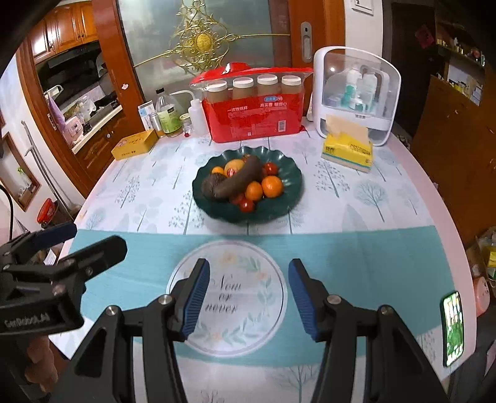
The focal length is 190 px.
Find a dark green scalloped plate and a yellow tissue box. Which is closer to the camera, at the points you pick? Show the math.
Dark green scalloped plate: at (267, 209), depth ≈ 37.1 cm
Yellow tissue box: at (140, 143), depth ≈ 56.2 cm
Comparison: 37.1 < 56.2
Answer: dark green scalloped plate
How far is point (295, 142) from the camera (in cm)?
51.6
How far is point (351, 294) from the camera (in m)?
0.25
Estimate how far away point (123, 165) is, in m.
0.57
